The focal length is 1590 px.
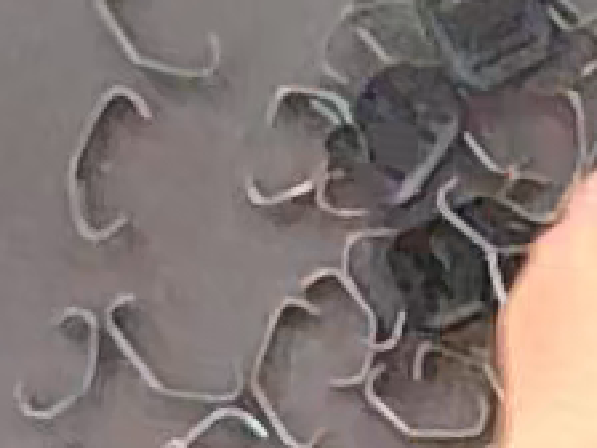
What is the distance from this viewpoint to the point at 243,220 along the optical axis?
0.447m

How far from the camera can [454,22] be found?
0.436 metres

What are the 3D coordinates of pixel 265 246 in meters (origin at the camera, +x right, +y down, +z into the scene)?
(-0.009, 0.006, 0.444)

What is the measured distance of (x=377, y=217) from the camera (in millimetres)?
437

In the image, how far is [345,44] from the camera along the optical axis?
1.462 ft

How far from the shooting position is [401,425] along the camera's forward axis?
0.432m

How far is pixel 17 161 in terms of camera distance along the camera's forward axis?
1.520 feet

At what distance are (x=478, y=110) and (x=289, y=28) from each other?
0.196ft

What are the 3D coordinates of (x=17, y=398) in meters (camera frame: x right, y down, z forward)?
(-0.076, 0.048, 0.457)

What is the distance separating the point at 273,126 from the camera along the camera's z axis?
1.472 ft

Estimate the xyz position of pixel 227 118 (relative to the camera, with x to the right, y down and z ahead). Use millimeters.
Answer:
(-19, -29, 452)

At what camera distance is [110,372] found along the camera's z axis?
0.453 metres

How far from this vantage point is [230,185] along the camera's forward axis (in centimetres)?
44.8
